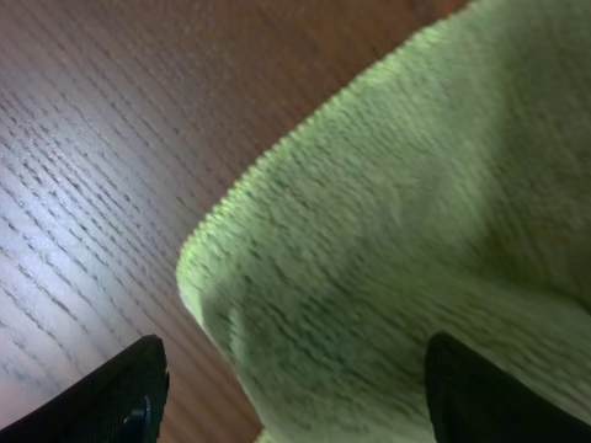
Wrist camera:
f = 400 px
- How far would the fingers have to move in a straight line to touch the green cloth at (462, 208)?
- ~77 mm.
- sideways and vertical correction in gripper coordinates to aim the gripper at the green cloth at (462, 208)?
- Right 56 mm; up 20 mm.
